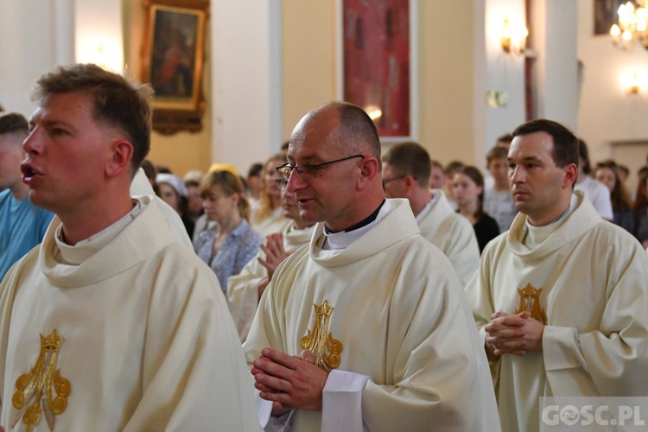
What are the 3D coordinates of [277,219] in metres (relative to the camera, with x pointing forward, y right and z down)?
(7.18, -0.37, 0.02)

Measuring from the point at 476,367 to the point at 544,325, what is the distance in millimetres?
1265

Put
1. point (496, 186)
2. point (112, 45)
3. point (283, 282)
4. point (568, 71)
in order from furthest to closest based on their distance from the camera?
point (568, 71) → point (112, 45) → point (496, 186) → point (283, 282)

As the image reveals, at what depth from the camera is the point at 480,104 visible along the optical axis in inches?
509

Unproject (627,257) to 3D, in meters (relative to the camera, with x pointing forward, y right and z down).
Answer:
(4.16, 1.40, 0.19)

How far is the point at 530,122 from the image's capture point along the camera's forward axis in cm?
459

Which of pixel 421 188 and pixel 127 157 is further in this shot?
pixel 421 188

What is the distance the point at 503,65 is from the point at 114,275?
11.3m

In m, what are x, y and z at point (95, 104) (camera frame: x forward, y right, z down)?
(2.51, -0.63, -0.31)

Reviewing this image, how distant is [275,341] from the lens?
3.58 m

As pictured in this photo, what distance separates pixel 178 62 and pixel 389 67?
12.6ft

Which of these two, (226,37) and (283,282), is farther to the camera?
(226,37)

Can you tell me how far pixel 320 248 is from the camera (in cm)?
349

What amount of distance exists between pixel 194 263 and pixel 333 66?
10.5 metres

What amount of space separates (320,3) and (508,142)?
4.48 m

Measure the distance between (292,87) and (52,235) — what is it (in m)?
9.91

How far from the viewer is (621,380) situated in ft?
13.5

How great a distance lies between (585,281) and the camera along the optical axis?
4.22 meters

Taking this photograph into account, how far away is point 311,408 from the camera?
10.2 ft

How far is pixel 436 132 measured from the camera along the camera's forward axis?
1316 cm

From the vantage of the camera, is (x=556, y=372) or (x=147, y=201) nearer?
(x=147, y=201)

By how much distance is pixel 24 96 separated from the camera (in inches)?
412

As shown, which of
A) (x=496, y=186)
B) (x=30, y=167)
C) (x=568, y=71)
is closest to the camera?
(x=30, y=167)
